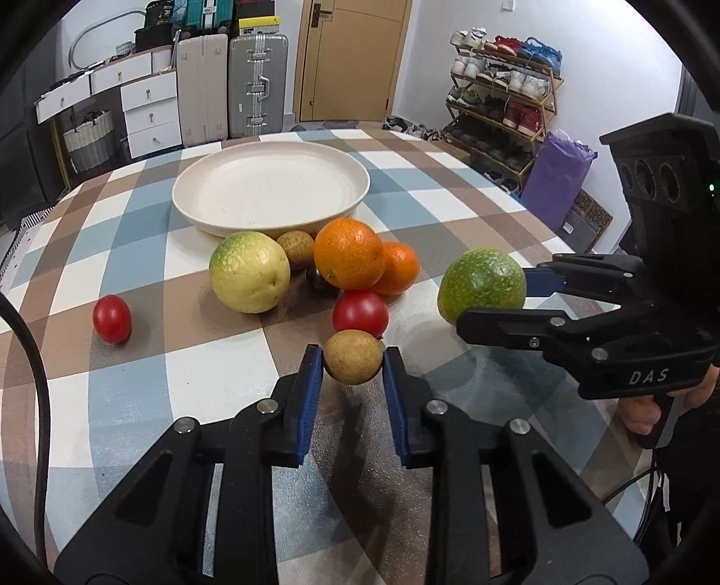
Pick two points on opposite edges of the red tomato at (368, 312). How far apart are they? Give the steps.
Real span ≈ 3.5 cm
Edge pixels: (335, 307), (388, 316)
Span in pixels = sqrt((388 - 335)^2 + (316 - 307)^2) = 54 px
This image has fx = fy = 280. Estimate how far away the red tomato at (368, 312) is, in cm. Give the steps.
Depth = focal length * real span / span in pixels = 280 * 3.5 / 54 = 18.1 cm
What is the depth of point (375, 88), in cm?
229.0
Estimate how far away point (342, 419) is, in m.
0.152
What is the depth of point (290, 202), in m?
0.303
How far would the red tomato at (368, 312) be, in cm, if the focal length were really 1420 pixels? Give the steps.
Depth = focal length * real span / span in pixels = 1420 * 3.5 / 54 = 92.0 cm
